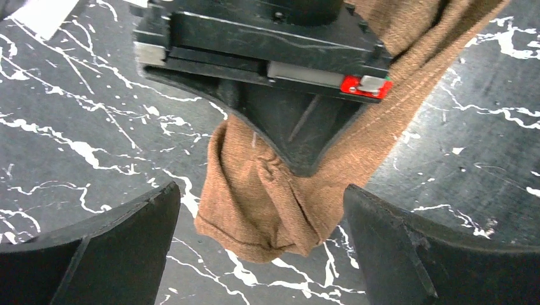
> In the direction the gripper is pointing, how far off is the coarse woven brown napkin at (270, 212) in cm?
0.6 cm
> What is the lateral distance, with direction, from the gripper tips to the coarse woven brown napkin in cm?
0.6 cm right
